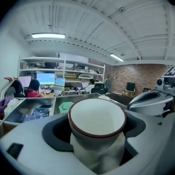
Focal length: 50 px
the green cup seen at (65, 106) range from camera	0.23 meters.
closer to viewer the spot at (106, 47) vs the spot at (49, 99)	The spot at (49, 99).
the spot at (100, 78) compared to the spot at (115, 55), nearer	The spot at (115, 55).
estimated depth of the spot at (127, 67)	2.74 meters.
the spot at (129, 83) depth from viewpoint	2.36 meters.
depth reading for the spot at (106, 89)	1.39 meters.
